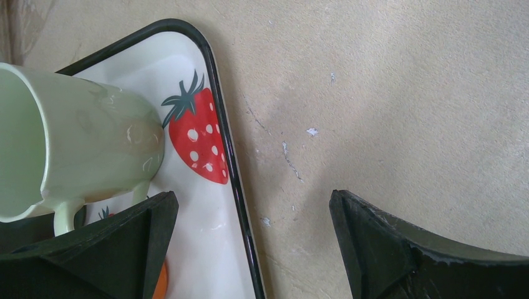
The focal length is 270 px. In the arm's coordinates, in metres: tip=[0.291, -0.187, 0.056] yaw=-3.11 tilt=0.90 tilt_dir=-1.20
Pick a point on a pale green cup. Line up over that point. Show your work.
Pale green cup: at (82, 132)
Going straight down, the gripper lands at: (279, 188)
Gap right in the picture ≈ -0.089 m
Gap up in the picture ≈ 0.036 m
Picture right, in the arm's axes = (cos(yaw), sin(yaw)) = (cos(-3.11), sin(-3.11)) = (-1.000, -0.032)
Picture up, in the arm's axes = (-sin(yaw), cos(yaw)) = (0.032, -1.000)
Move = gap right · picture right + gap up · picture up = -0.089 · (-1.000, -0.032) + 0.036 · (0.032, -1.000) = (0.090, -0.033) m
Target = tip + move = (0.291, -0.187) + (0.090, -0.033) = (0.381, -0.220) m
Length of the move = √(0.090² + (-0.033)²) = 0.096 m
Already lined up (within 0.02 m)? 0.096 ≥ 0.02, so no
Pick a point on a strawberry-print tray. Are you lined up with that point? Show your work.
Strawberry-print tray: at (156, 63)
Going straight down, the gripper lands at: (279, 188)
Gap right in the picture ≈ -0.101 m
Gap up in the picture ≈ 0.095 m
Picture right, in the arm's axes = (cos(yaw), sin(yaw)) = (cos(-3.11), sin(-3.11)) = (-1.000, -0.032)
Picture up, in the arm's axes = (-sin(yaw), cos(yaw)) = (0.032, -1.000)
Move = gap right · picture right + gap up · picture up = -0.101 · (-1.000, -0.032) + 0.095 · (0.032, -1.000) = (0.104, -0.092) m
Target = tip + move = (0.291, -0.187) + (0.104, -0.092) = (0.395, -0.279) m
Length of the move = √(0.104² + (-0.092)²) = 0.139 m
Lined up (within 0.02 m)? 0.139 ≥ 0.02, so no
